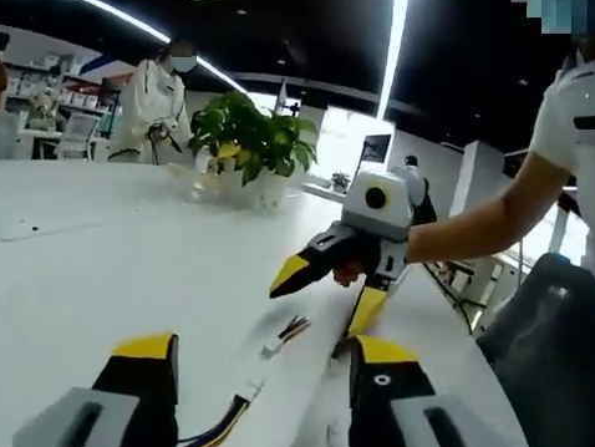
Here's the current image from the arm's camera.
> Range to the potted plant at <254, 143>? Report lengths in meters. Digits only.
0.65
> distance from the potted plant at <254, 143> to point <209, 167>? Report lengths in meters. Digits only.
0.20
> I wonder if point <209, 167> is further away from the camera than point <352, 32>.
No
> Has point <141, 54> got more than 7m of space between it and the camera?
No
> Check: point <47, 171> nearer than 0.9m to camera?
Yes
